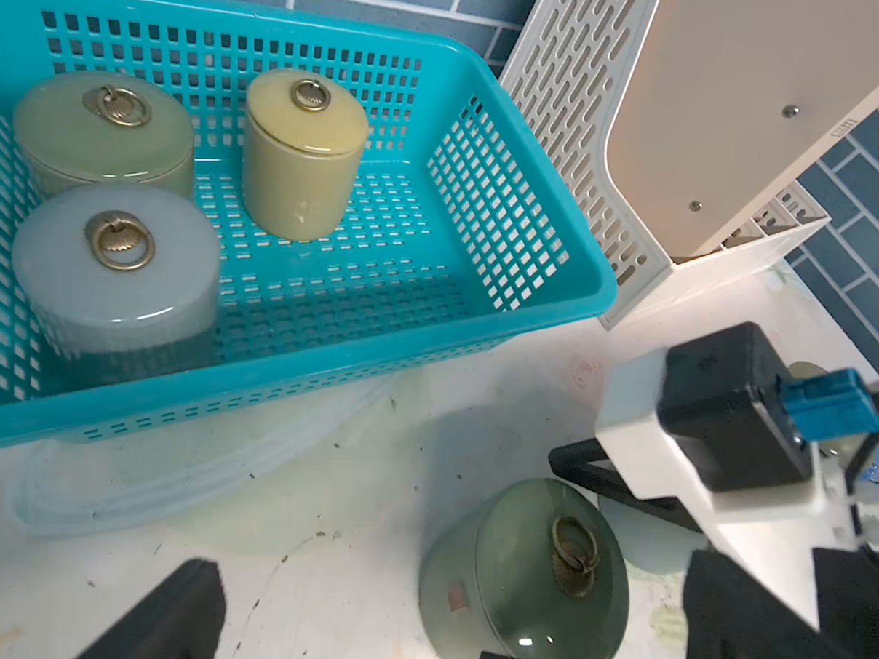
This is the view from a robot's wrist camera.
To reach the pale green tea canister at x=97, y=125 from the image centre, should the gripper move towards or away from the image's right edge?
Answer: away from
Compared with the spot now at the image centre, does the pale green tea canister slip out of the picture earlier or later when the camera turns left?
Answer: later
